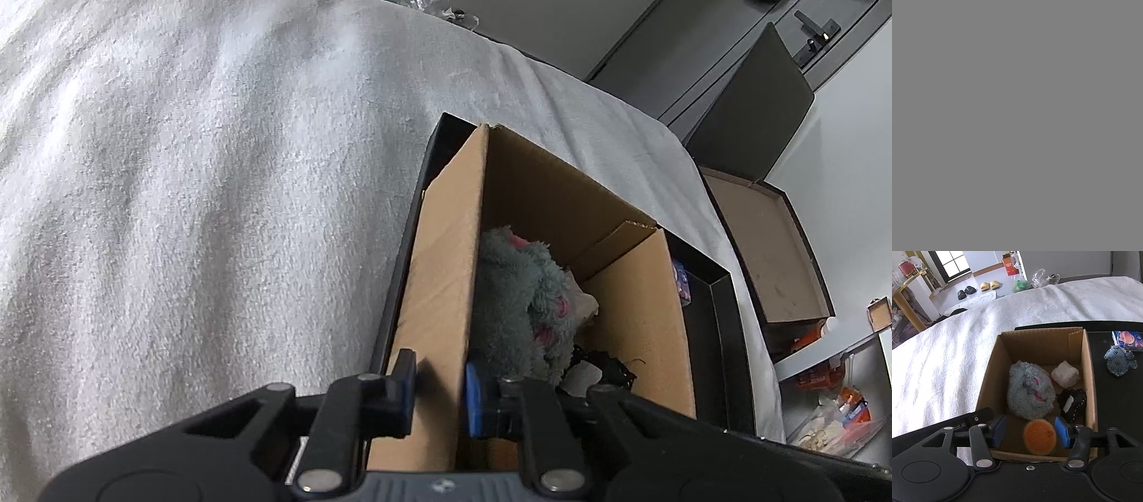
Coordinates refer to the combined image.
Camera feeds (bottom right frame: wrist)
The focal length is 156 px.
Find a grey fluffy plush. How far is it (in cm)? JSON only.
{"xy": [1030, 391], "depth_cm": 22.8}
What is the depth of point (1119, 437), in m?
0.076
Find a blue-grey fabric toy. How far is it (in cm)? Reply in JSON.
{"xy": [1118, 361], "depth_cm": 26.3}
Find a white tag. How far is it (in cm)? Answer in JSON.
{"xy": [1068, 404], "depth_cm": 22.9}
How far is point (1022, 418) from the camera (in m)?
0.255
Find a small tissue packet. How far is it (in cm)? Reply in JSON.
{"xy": [1128, 341], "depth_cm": 27.6}
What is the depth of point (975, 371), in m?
0.361
